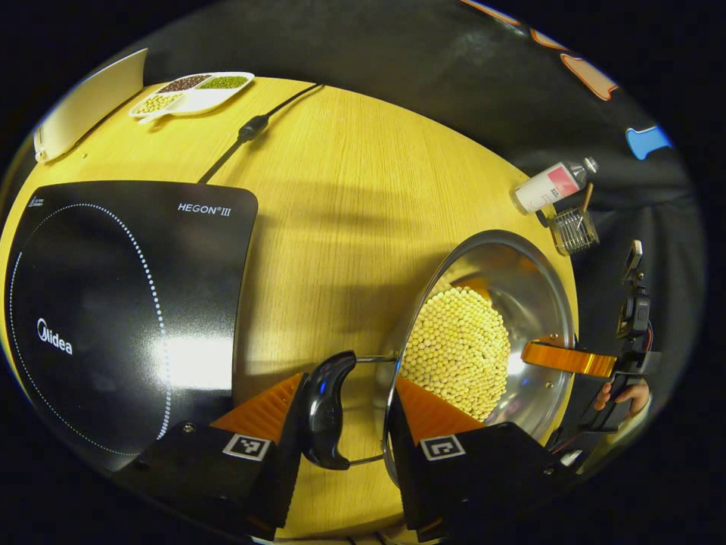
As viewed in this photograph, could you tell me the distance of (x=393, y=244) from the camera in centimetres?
22.6

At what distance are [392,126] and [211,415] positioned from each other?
15.98 inches

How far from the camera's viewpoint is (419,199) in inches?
10.21

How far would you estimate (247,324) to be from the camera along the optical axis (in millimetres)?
154

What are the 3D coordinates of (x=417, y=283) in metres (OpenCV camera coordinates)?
(0.052, 0.012, 0.223)

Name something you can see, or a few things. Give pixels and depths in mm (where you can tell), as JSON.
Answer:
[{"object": "single black glass induction cooktop", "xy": [119, 303]}, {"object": "light wooden table", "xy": [346, 226], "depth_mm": 211}]

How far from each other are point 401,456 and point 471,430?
0.031 metres

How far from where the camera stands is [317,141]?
0.234 meters

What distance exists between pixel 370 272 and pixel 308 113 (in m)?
0.245

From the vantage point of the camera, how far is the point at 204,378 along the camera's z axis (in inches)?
3.77

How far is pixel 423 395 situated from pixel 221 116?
35.3 centimetres

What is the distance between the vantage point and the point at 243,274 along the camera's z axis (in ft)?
0.400

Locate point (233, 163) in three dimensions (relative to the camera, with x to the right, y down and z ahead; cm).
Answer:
(-12.2, -12.0, 18.5)

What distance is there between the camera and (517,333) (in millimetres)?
233

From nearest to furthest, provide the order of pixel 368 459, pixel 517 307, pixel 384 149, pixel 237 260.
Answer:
pixel 237 260 → pixel 368 459 → pixel 517 307 → pixel 384 149

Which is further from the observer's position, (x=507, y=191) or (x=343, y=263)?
(x=507, y=191)

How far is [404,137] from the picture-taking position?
29.0 centimetres

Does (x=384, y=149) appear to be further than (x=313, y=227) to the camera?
Yes
